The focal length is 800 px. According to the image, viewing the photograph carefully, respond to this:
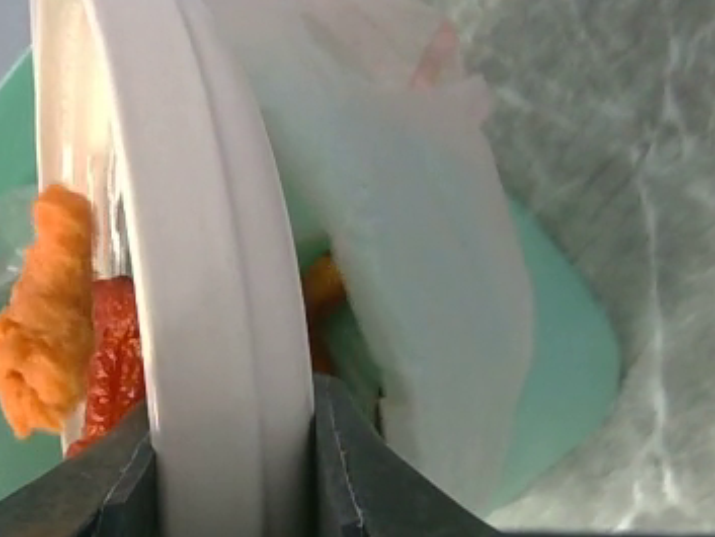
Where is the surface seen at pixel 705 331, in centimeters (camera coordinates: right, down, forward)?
(16.6, 3.0, 39.7)

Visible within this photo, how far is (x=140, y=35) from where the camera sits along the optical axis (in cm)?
12.0

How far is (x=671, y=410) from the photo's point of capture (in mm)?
403

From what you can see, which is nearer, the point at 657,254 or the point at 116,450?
the point at 116,450

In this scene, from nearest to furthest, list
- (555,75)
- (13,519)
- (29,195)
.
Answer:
(13,519) → (29,195) → (555,75)

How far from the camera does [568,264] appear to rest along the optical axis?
428 mm

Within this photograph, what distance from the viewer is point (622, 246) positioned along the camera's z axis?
1.367ft

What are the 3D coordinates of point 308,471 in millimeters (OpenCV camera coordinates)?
(-7, 29, 114)

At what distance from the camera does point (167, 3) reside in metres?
0.13

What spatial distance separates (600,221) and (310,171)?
0.893ft

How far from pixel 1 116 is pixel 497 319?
0.18 m

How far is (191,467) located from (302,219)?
3.48 inches

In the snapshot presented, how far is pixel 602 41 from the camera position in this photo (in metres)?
0.42

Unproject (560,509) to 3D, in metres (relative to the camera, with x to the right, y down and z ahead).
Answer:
(0.106, 0.128, 0.429)

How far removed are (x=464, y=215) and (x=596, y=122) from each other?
0.735 ft

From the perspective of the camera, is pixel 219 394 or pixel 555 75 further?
pixel 555 75

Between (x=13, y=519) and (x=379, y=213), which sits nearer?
(x=13, y=519)

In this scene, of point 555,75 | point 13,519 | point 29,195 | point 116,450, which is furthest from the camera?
point 555,75

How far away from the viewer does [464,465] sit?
0.671 ft

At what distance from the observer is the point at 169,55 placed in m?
0.12

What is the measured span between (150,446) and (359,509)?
0.03 metres

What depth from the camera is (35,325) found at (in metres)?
0.20

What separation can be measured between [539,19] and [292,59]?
0.28m
